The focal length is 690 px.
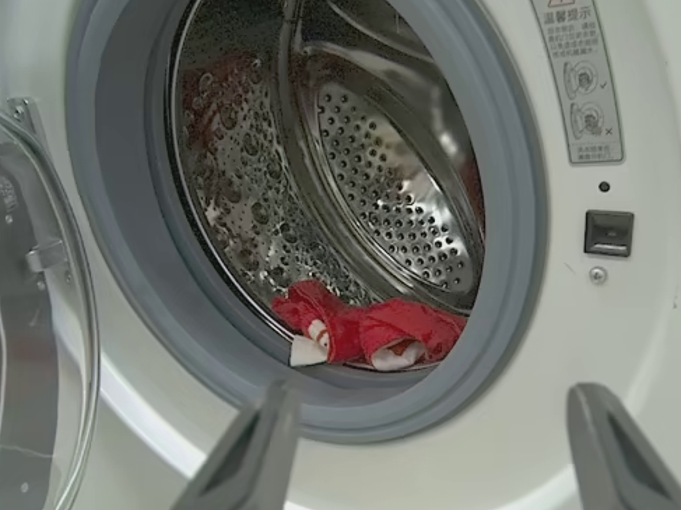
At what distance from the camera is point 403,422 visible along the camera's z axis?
1.306ft

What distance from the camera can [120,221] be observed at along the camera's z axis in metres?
0.476

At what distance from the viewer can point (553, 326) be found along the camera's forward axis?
0.330 meters

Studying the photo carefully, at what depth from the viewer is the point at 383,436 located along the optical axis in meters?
0.410

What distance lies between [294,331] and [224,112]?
0.264m

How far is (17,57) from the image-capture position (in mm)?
459

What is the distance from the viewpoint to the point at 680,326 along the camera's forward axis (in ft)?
0.915

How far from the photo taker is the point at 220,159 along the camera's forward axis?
2.263 feet

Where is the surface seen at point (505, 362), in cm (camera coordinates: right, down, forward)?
(8.6, 5.6, 35.0)

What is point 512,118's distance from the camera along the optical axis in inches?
11.94

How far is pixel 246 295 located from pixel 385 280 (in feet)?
0.936

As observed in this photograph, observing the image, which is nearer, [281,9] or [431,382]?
[431,382]

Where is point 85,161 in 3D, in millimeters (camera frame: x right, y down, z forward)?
(-161, -58, 463)

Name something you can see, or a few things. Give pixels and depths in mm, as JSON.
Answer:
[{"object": "clothes", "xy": [375, 331], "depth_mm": 480}]

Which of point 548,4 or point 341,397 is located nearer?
point 548,4

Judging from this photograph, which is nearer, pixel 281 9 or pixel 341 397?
pixel 341 397

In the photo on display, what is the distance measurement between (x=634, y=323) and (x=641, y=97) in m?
0.100

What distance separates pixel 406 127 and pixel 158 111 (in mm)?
306
